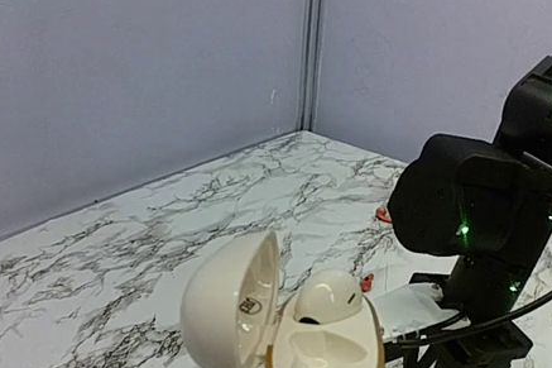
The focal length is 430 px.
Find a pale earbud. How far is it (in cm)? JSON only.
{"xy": [331, 297], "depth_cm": 9.5}
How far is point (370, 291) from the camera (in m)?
0.482
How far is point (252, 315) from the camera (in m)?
0.084
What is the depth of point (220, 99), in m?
0.815
